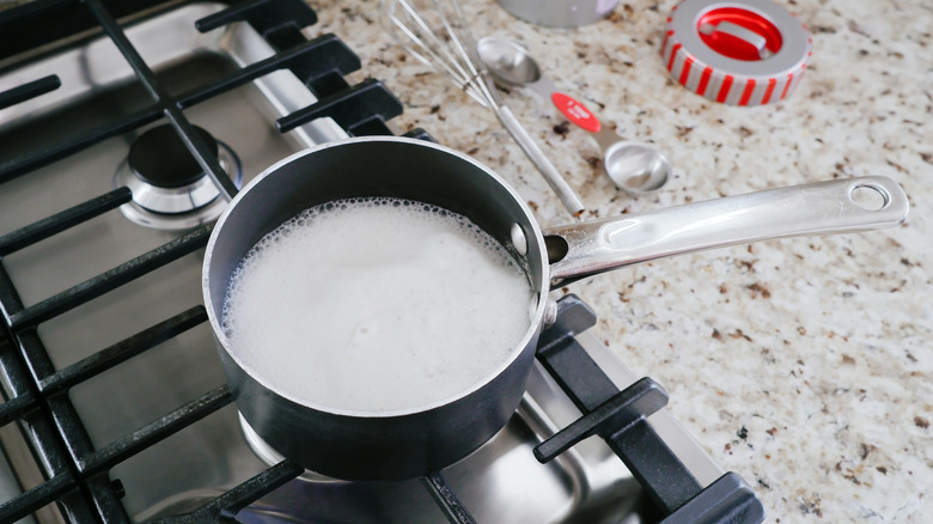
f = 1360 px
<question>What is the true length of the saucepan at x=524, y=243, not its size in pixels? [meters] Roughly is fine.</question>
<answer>0.33 m, roughly.</answer>
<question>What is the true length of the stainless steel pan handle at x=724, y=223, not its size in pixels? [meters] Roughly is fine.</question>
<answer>0.17 m, roughly.</answer>
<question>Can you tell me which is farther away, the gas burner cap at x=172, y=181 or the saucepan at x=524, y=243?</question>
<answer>The gas burner cap is the more distant one.</answer>
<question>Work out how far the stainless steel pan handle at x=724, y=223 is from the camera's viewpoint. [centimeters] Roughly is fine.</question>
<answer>Approximately 65 cm.</answer>
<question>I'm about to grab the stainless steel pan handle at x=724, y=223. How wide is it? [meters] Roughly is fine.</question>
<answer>My estimate is 0.02 m.</answer>
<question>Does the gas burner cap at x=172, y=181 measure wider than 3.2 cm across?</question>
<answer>Yes</answer>
